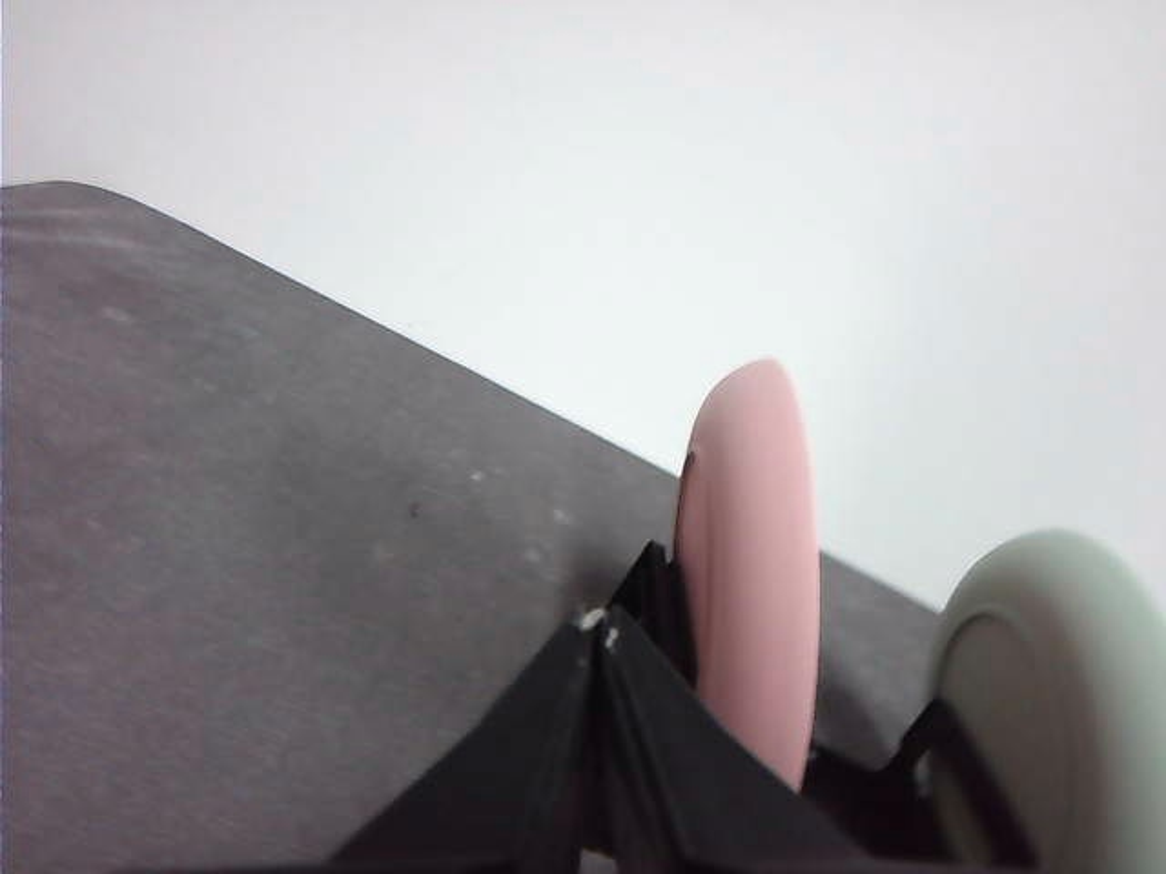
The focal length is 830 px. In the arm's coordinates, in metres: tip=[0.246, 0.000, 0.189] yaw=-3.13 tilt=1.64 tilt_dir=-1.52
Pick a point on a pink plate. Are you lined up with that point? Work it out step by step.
Pink plate: at (751, 556)
Spot straight below the gripper: below the picture
Error right in the picture ≈ 0.066 m
Error up in the picture ≈ 0.137 m
Picture right, in the arm's axes = (cos(yaw), sin(yaw)) = (cos(-3.13), sin(-3.13)) = (-1.000, -0.012)
Picture up, in the arm's axes = (-sin(yaw), cos(yaw)) = (0.012, -1.000)
Move = error right * picture right + error up * picture up = 0.066 * (-1.000, -0.012) + 0.137 * (0.012, -1.000) = (-0.064, -0.138) m
Goal = tip + move = (0.246, 0.000) + (-0.064, -0.138) = (0.182, -0.138) m
Length of the move = sqrt((-0.064)^2 + (-0.138)^2) = 0.152 m
Lined up (within 0.02 m)? 0.152 >= 0.02, so no
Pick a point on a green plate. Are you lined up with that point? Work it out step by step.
Green plate: at (1055, 701)
Spot straight below the gripper: below the picture
Error right in the picture ≈ 0.213 m
Error up in the picture ≈ 0.171 m
Picture right, in the arm's axes = (cos(yaw), sin(yaw)) = (cos(-3.13), sin(-3.13)) = (-1.000, -0.012)
Picture up, in the arm's axes = (-sin(yaw), cos(yaw)) = (0.012, -1.000)
Move = error right * picture right + error up * picture up = 0.213 * (-1.000, -0.012) + 0.171 * (0.012, -1.000) = (-0.211, -0.174) m
Goal = tip + move = (0.246, 0.000) + (-0.211, -0.174) = (0.035, -0.174) m
Length of the move = sqrt((-0.211)^2 + (-0.174)^2) = 0.273 m
Lined up (within 0.02 m)? 0.273 >= 0.02, so no
